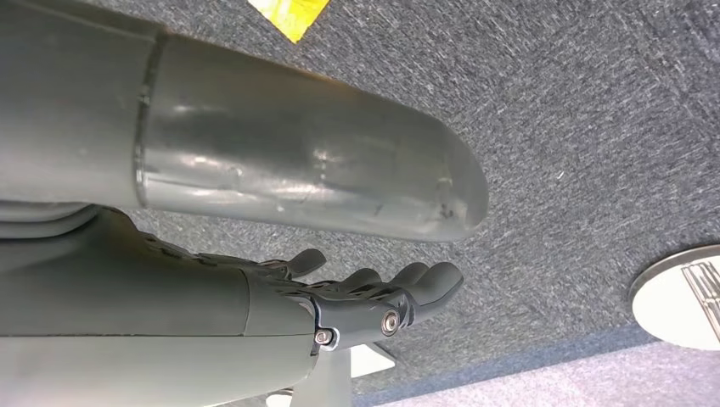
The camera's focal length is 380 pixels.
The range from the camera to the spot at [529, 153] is 80.9 centimeters.
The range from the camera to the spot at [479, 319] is 132.2 centimeters.
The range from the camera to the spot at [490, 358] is 148.5 centimeters.
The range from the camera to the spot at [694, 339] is 96.4 centimeters.
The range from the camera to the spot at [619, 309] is 104.6 centimeters.
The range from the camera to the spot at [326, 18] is 75.2 centimeters.
